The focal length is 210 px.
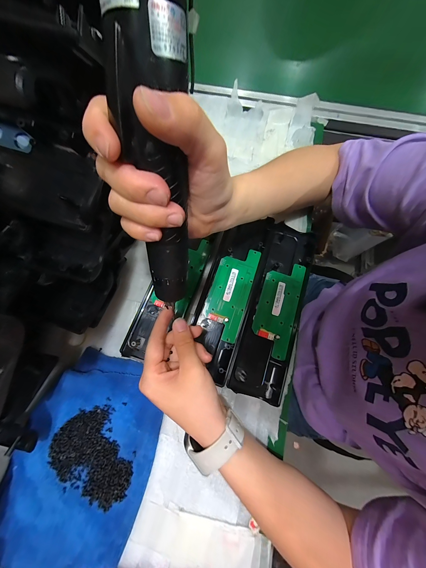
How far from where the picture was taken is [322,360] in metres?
0.317

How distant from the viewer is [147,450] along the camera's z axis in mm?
256

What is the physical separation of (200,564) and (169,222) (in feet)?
1.213

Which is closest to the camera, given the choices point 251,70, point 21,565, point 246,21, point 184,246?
point 184,246

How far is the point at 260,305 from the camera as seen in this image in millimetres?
296

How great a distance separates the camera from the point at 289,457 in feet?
2.856

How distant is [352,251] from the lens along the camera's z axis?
3.258 feet

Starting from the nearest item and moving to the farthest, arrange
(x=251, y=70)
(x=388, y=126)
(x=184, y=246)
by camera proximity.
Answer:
(x=184, y=246)
(x=388, y=126)
(x=251, y=70)

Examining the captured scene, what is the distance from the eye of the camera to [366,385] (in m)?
0.241

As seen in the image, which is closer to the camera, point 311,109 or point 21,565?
point 21,565

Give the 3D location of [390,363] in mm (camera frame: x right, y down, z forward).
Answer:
(189, 85, 223)

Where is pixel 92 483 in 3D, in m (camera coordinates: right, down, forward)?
(-0.144, 0.239, 0.250)

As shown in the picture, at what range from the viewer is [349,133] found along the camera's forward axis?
1.344 feet

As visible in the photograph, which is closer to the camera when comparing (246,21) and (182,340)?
(182,340)

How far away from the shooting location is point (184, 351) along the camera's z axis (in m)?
0.210

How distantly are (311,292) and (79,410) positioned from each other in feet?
1.593

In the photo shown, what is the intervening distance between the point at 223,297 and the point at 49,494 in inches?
12.49

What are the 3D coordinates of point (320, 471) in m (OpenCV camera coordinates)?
(0.431, 0.749, 0.835)

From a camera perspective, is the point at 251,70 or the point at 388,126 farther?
the point at 251,70

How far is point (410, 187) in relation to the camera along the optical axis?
8.16 inches

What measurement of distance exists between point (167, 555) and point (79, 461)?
14.5 cm

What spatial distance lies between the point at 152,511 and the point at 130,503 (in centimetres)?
2.8
